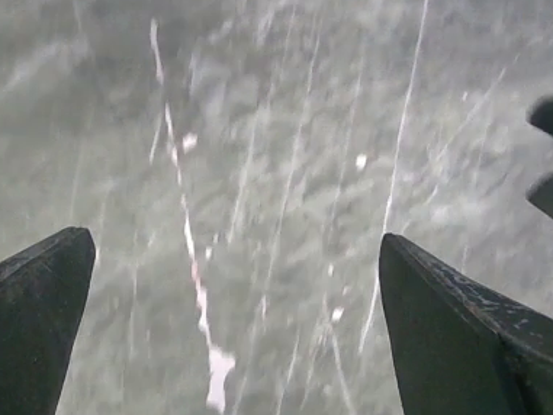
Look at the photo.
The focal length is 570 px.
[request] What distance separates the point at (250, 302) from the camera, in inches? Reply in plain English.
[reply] Roughly 12.7 inches from the viewpoint.
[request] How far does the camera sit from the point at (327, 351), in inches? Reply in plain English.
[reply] I'd estimate 13.9 inches.
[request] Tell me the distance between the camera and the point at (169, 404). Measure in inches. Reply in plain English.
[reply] It's 12.0 inches away.
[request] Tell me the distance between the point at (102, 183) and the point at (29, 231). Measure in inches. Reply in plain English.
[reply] Estimated: 1.6 inches.
